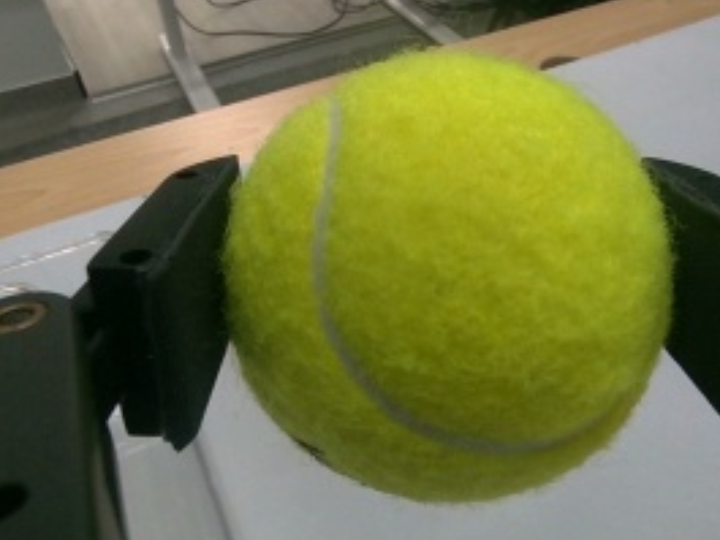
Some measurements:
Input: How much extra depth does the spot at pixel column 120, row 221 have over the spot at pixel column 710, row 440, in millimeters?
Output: The distance from the camera to the spot at pixel column 120, row 221 exceeds that to the spot at pixel column 710, row 440 by 99 millimeters.
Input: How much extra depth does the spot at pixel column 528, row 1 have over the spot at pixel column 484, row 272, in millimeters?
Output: The distance from the camera to the spot at pixel column 528, row 1 exceeds that to the spot at pixel column 484, row 272 by 1790 millimeters.
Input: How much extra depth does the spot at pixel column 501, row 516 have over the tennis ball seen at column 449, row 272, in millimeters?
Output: The distance from the camera to the spot at pixel column 501, row 516 exceeds that to the tennis ball seen at column 449, row 272 by 154 millimeters.
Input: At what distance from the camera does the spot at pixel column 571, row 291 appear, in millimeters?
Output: The spot at pixel column 571, row 291 lies at roughly 65 millimeters from the camera.
